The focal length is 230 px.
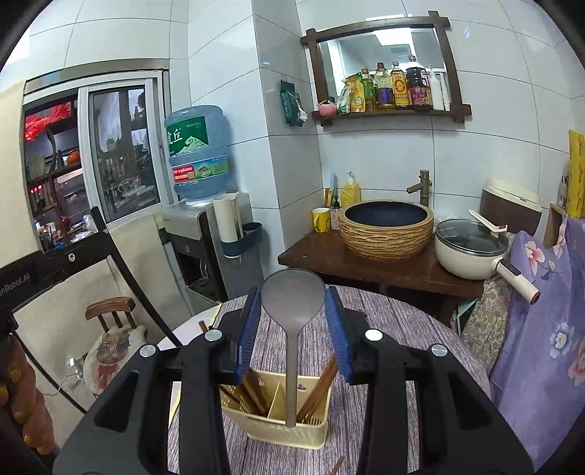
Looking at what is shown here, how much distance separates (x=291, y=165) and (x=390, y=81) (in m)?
0.591

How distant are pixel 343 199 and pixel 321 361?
0.813 m

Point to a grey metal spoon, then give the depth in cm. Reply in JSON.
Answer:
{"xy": [293, 303], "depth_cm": 11.6}

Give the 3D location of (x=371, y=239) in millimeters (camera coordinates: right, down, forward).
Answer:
(254, 10, 699)

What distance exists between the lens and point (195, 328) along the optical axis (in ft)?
1.772

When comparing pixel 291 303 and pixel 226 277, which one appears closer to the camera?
pixel 291 303

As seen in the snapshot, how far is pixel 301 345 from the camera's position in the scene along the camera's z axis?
0.470 m

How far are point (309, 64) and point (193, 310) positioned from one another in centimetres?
147.1

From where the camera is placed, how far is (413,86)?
65.8cm

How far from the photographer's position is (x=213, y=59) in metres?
0.772

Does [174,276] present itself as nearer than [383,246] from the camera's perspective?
No

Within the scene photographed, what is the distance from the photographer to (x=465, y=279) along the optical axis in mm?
558

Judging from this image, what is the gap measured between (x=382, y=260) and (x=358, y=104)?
671 mm

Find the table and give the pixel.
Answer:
(384,329)

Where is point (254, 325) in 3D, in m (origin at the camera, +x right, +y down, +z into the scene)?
(-0.018, 0.042, 0.100)

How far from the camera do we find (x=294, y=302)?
117 millimetres

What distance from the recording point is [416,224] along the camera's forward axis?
655 mm

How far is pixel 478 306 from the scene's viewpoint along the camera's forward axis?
51.2cm

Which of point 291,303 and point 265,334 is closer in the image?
point 291,303
